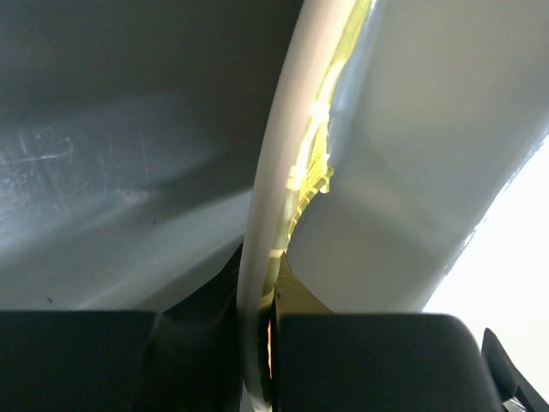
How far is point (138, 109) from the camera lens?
0.160 metres

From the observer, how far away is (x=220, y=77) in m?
0.186

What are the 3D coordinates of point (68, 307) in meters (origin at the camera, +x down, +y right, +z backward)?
(0.057, -0.119, -0.192)

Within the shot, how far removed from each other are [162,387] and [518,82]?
0.829 ft

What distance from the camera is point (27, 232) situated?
0.493ft

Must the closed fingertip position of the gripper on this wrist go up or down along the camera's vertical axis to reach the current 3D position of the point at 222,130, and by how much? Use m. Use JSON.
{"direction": "up", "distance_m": 0.066}

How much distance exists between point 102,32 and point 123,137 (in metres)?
0.047

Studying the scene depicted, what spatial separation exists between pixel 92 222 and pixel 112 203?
1.4 centimetres

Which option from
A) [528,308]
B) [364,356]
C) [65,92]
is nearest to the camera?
[364,356]

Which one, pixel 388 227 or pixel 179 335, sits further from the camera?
pixel 388 227

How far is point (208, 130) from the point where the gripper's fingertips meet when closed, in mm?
88

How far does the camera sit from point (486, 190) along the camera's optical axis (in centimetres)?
24.1

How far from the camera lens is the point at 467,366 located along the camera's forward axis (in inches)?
1.20

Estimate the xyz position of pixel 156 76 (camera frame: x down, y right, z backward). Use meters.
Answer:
(-0.062, -0.056, -0.158)

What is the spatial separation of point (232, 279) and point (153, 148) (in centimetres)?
10.8

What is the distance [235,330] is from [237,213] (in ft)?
0.629

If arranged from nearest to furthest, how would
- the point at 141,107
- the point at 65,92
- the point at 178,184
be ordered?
the point at 65,92
the point at 141,107
the point at 178,184

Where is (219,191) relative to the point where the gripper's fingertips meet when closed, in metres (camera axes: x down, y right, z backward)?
(-0.029, -0.033, -0.089)

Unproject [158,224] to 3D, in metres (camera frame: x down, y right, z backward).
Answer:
(0.010, -0.073, -0.210)

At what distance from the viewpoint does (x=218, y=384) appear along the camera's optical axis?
0.066 metres

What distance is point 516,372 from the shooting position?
37.7 cm

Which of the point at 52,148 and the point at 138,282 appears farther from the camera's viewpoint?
the point at 138,282

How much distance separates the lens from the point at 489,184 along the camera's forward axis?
0.781ft

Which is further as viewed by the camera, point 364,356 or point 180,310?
point 180,310

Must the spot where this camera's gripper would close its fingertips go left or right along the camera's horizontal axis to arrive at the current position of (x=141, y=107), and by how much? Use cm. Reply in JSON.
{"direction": "left", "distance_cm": 5.8}

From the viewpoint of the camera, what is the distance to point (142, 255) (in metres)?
0.215

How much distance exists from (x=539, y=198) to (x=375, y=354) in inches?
26.86
